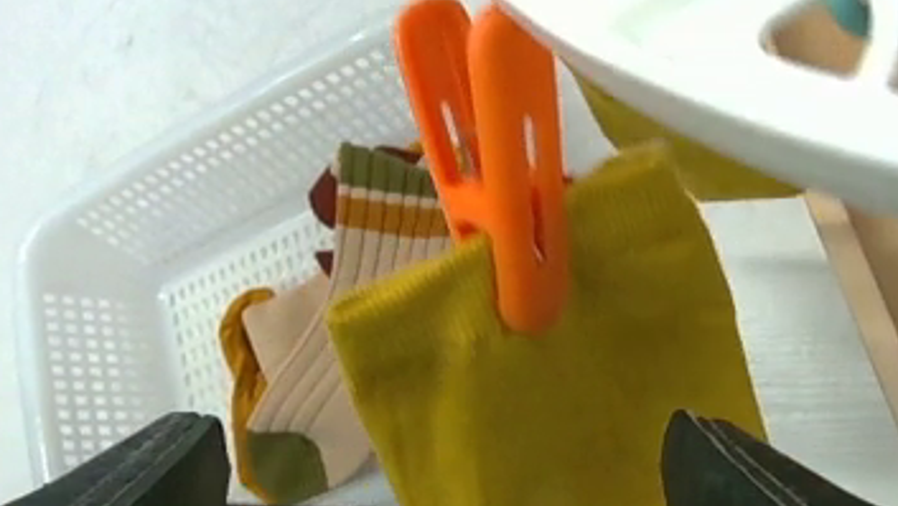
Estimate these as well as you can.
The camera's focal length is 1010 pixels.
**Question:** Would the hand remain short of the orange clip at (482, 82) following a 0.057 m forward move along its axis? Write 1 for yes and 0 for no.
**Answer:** 0

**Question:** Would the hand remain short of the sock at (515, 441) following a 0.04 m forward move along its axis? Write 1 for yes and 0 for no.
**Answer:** 0

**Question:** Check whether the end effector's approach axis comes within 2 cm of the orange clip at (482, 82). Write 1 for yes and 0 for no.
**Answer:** 0

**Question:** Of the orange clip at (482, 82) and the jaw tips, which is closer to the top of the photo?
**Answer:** The orange clip at (482, 82) is nearer the top of the photo than the jaw tips.

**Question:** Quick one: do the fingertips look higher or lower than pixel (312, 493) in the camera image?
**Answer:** The fingertips are higher in the camera image.

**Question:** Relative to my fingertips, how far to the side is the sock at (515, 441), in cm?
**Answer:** Approximately 1.6 cm to the right.

